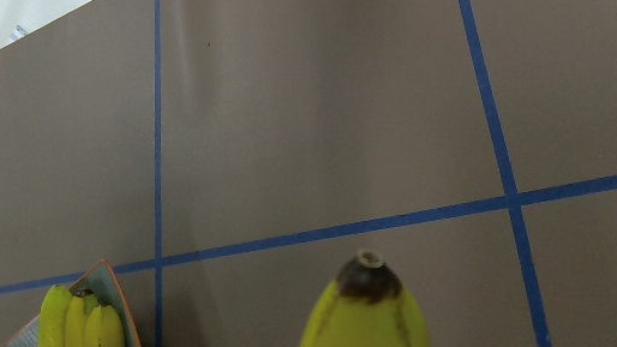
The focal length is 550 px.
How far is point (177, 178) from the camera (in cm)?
65.3
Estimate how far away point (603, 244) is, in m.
0.406
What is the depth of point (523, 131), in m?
0.456
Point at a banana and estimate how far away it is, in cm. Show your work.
Position in the image: (365, 335)
Edge pixels: (307, 322), (424, 322)
Apparent size = 424 - 307 = 117 px
Real size ~ 2.8 cm
Distance from the camera = focal length * real size / apparent size = 550 * 2.8 / 117 = 13.2 cm
